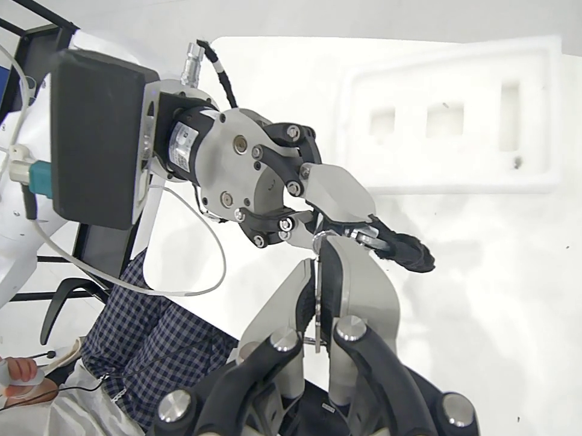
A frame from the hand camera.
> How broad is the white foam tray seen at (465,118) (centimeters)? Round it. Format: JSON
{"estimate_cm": 21}
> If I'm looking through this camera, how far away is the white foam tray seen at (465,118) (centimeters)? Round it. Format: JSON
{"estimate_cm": 40}
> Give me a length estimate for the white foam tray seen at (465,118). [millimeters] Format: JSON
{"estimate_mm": 313}
